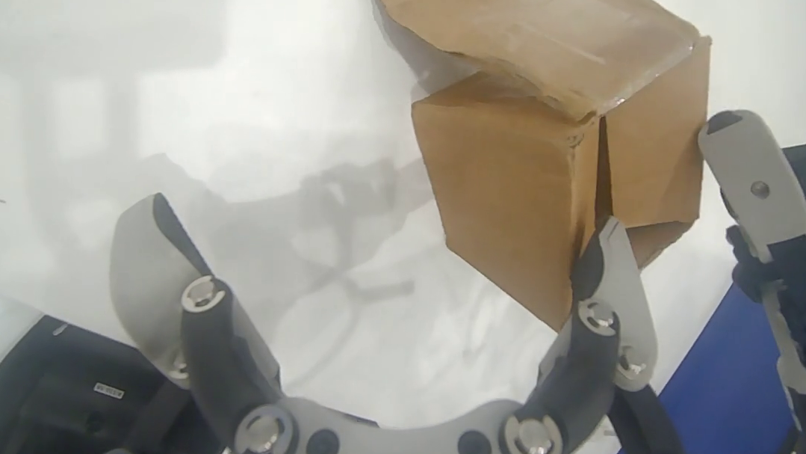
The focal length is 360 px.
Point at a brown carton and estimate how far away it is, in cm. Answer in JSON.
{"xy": [581, 117], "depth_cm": 9.5}
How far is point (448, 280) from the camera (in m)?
0.201
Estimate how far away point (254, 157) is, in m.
0.133
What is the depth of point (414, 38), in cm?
14.9
